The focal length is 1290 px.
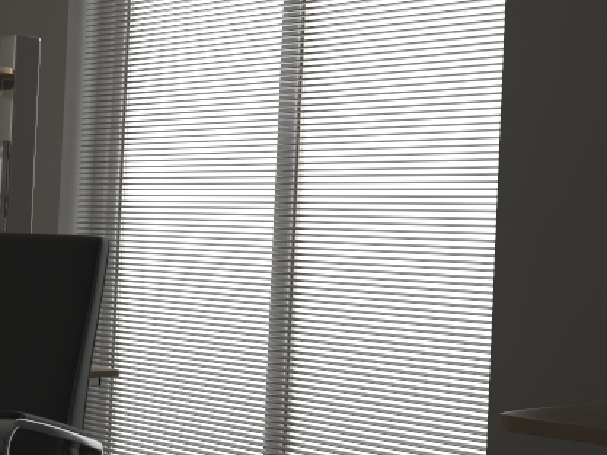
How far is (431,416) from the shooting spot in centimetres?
358

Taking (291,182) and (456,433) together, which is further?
(291,182)

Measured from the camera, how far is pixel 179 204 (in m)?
4.60

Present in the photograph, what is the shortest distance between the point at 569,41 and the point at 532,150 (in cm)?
29

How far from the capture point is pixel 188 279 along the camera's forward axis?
435 centimetres

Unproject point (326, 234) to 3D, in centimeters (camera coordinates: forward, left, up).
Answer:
(390, -7, -2)

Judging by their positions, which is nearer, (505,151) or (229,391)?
(505,151)

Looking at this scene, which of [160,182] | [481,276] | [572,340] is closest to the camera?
[572,340]

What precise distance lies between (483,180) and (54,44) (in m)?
2.05

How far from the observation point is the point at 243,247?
4347mm

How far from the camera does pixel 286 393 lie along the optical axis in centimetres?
416

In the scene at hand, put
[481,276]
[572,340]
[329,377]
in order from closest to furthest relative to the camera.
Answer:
[572,340] < [481,276] < [329,377]

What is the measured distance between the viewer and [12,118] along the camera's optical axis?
11.3 feet

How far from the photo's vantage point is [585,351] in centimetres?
313

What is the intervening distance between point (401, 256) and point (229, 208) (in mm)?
663

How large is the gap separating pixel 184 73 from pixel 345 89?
3.08 ft

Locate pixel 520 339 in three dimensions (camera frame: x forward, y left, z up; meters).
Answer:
(3.28, -0.56, -0.29)

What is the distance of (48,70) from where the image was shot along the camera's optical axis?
4887mm

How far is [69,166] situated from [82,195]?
119mm

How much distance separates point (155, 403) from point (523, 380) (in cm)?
177

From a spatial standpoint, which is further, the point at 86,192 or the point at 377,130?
the point at 86,192

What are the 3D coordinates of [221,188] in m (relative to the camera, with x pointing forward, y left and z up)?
(4.44, 0.27, 0.13)

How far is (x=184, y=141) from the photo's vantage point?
4.40 m
